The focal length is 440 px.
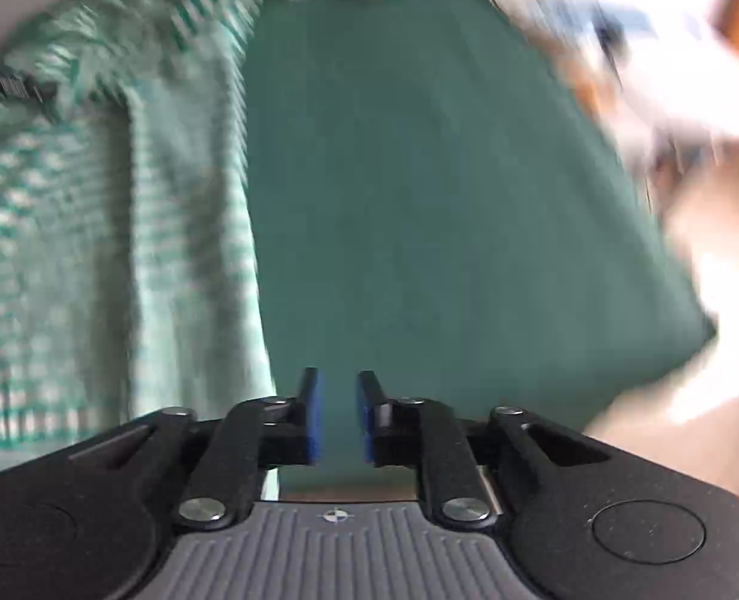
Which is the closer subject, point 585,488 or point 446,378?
point 585,488

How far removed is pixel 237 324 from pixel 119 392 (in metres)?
0.083

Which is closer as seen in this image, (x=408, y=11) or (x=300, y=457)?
(x=300, y=457)

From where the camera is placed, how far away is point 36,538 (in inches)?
1.62

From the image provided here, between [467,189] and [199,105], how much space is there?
23.6cm

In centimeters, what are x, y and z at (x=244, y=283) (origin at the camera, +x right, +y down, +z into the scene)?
(-7.6, -1.0, 26.4)

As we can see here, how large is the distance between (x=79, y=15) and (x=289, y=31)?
31.7 centimetres

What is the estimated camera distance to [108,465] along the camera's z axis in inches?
2.54

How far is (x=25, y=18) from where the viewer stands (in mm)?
517

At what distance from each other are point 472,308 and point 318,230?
0.111 m

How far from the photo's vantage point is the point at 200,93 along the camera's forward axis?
34.8 centimetres

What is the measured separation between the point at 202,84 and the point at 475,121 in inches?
9.61

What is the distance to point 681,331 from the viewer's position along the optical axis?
0.236m

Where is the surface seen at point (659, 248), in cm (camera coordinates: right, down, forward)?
(20.1, -3.3, 26.0)

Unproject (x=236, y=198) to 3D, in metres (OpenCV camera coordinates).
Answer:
(-0.091, -0.070, 0.292)

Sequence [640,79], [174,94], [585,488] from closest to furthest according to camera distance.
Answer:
[585,488] → [174,94] → [640,79]

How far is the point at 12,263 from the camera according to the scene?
25.7 cm

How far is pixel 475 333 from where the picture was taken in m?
0.251

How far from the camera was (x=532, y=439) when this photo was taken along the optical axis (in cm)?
7.8

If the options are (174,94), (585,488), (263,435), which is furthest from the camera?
(174,94)

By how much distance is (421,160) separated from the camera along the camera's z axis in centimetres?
31.3

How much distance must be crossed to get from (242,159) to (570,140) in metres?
0.259

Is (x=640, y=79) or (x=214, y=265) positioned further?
(x=640, y=79)
